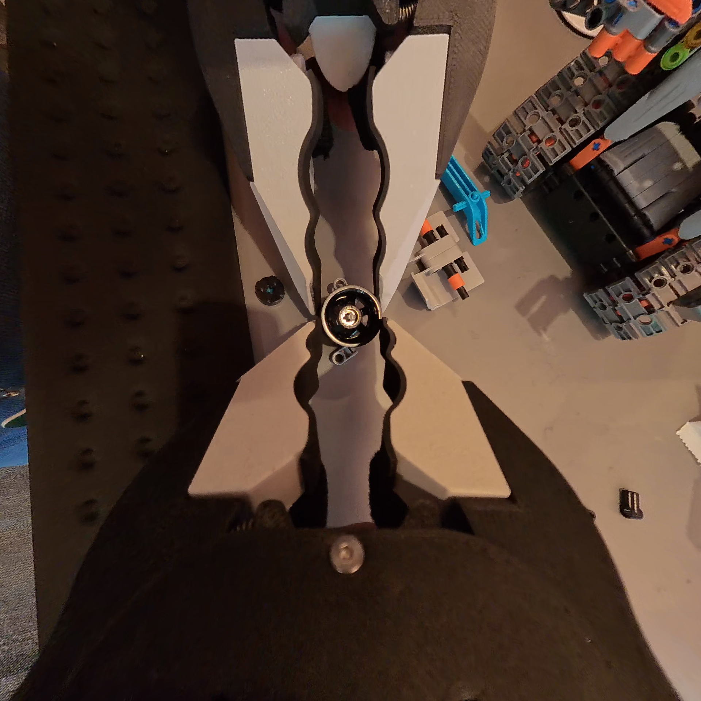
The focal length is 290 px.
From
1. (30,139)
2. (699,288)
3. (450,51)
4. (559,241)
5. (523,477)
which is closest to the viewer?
(523,477)

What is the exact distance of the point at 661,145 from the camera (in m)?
0.167

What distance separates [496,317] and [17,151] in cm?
27.5

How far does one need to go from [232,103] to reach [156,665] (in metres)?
0.145

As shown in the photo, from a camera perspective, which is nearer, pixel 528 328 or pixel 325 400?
pixel 325 400

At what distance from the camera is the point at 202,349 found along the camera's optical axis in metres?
0.145

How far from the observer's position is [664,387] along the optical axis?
20.5 cm

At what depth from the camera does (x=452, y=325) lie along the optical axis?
189 millimetres

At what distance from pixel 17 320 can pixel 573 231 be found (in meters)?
0.337

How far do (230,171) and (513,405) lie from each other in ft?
0.752

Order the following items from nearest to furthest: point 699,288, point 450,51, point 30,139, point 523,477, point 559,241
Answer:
point 523,477
point 450,51
point 699,288
point 30,139
point 559,241

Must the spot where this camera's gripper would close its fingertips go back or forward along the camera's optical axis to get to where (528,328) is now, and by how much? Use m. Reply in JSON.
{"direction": "forward", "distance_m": 0.044}

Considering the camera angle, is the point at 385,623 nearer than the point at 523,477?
Yes

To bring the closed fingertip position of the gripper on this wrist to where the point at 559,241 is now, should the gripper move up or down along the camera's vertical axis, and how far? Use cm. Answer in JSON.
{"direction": "up", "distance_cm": 6.3}

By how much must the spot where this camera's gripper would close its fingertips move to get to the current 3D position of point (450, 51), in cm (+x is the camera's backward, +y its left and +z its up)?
(5.6, -3.2, 8.4)

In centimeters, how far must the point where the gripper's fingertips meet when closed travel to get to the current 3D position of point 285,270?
5.7

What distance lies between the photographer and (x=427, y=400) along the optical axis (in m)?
0.086

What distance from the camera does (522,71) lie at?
9.02 inches

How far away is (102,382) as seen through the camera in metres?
0.136

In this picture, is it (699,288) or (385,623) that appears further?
(699,288)

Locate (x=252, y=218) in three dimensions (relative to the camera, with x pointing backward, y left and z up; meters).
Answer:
(-0.178, 0.060, 0.080)

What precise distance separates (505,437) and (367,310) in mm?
93

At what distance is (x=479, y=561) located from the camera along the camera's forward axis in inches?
1.91

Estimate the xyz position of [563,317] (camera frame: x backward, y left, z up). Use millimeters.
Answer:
(-202, -146, 23)

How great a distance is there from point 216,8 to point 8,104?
0.464ft

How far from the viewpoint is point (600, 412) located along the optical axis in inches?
7.68

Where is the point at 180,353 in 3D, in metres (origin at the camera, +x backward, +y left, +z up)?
(-0.143, 0.083, -0.002)
